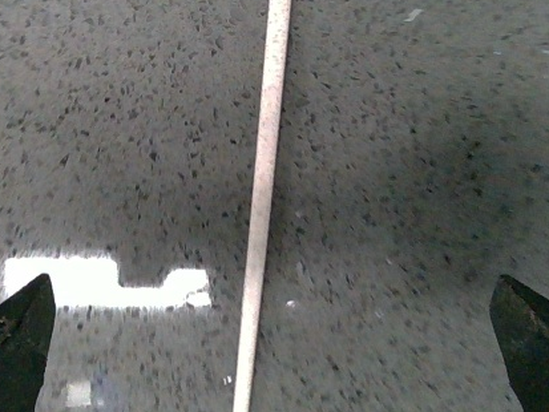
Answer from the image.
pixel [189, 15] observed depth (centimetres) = 15.9
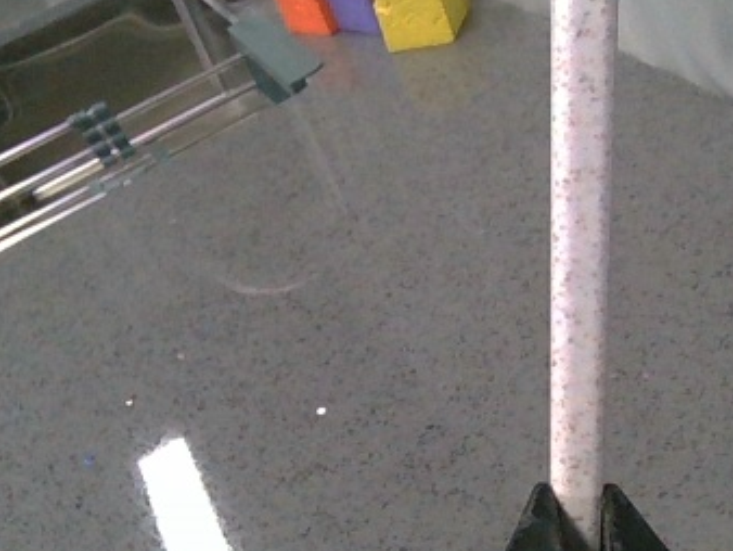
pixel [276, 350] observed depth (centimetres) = 50.8
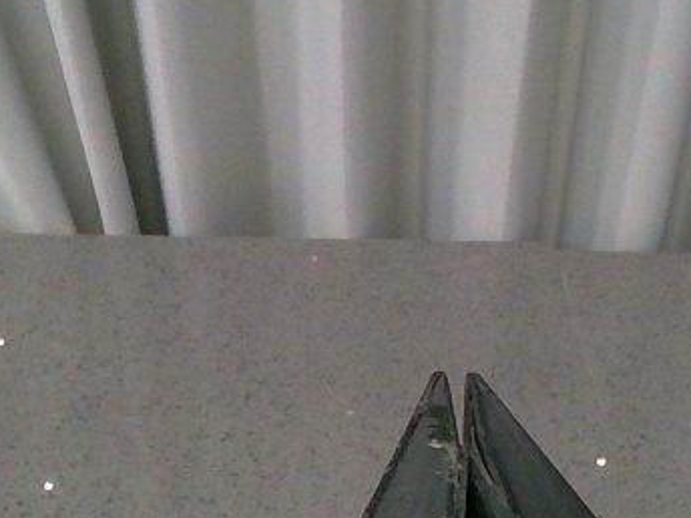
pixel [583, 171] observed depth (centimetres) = 67.5
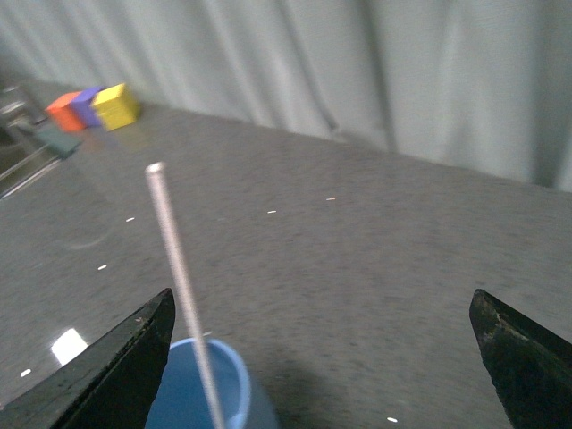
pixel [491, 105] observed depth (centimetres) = 33.3
